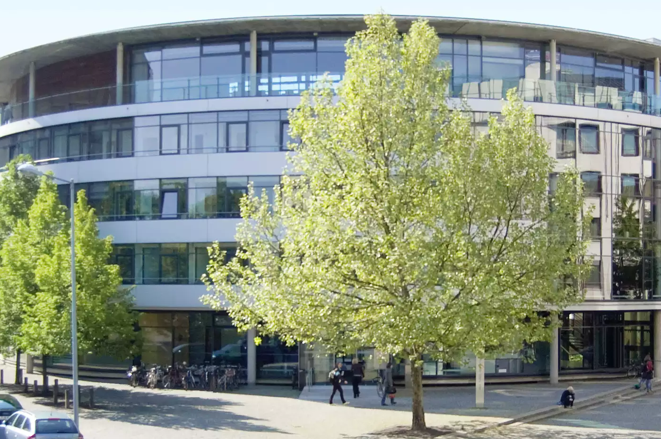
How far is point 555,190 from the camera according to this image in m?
29.1

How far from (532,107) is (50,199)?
21.8m

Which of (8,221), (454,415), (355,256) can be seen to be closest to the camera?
(355,256)

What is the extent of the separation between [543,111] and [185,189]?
17.2 m

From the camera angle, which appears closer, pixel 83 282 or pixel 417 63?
pixel 417 63

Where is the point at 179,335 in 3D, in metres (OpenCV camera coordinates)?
(-7.46, 5.72, 43.71)

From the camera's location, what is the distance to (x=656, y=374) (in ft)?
151

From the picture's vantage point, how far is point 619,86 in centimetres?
4708

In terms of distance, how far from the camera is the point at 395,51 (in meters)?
27.2

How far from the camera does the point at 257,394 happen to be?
1534 inches

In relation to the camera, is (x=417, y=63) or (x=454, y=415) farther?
(x=454, y=415)

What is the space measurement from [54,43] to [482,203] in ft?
89.5

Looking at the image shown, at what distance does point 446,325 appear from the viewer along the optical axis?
80.1 feet

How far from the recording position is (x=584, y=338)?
149 feet

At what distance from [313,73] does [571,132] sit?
12654mm

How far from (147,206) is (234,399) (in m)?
10.8

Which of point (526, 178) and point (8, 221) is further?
point (8, 221)

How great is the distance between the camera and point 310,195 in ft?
90.0

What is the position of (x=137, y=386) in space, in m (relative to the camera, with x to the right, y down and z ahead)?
(-8.96, 7.79, 41.15)

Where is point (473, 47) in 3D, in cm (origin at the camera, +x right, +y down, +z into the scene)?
(708, -854, 4402)

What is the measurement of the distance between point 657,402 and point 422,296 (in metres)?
18.4

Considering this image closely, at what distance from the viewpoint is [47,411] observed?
27012mm

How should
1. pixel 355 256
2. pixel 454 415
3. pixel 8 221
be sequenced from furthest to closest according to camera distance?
pixel 8 221
pixel 454 415
pixel 355 256
